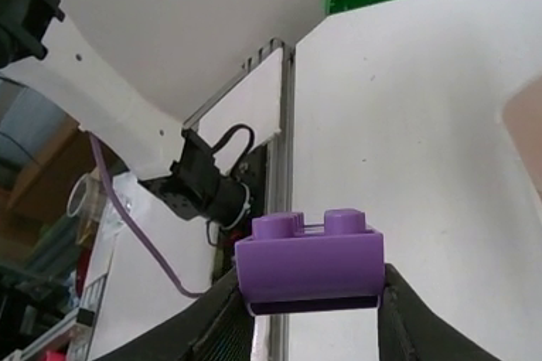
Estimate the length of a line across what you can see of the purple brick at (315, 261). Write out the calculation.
True size ≈ 3.1 cm
Edge pixels: (236, 266), (384, 257)
Apparent size = √((384 − 236)² + (266 − 257)²) = 148 px
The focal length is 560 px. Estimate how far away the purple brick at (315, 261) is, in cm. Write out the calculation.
Depth = focal length × true size ÷ apparent size = 560 × 3.1 ÷ 148 = 11.7 cm
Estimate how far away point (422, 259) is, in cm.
48.9
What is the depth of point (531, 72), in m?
0.488
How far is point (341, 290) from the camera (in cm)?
11.7
